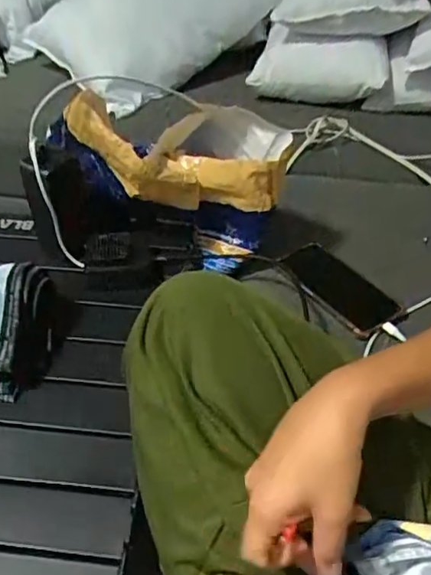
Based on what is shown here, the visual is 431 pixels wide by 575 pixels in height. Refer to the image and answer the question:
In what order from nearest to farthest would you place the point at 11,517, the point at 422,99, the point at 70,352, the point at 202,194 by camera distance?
1. the point at 11,517
2. the point at 70,352
3. the point at 202,194
4. the point at 422,99

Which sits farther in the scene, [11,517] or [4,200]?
[4,200]

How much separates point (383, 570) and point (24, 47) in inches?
47.52

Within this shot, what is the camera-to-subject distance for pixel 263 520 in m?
0.326

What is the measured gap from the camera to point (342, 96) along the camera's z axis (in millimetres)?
1094

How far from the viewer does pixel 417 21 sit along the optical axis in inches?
39.47

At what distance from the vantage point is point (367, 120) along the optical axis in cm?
109.9

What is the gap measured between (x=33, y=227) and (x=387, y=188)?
60.5cm

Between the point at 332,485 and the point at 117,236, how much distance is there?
0.451 meters

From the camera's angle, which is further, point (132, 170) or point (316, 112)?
point (316, 112)

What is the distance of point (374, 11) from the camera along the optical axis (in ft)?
3.269

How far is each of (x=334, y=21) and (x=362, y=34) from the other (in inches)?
2.32

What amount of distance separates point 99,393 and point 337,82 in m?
0.796

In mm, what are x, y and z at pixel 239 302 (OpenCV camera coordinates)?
(20, 12, 443)

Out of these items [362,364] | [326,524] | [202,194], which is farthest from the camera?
[202,194]

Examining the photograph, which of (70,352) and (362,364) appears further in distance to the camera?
(70,352)

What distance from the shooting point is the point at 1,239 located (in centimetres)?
74.7

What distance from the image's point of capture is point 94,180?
2.215ft

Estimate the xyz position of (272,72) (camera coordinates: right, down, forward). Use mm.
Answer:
(105, -401, 1064)

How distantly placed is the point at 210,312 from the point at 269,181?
0.275 metres

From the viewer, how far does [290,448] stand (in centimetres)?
32.4

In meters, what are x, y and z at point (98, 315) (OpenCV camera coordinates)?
(-0.135, 0.033, 0.619)

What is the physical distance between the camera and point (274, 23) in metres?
1.038
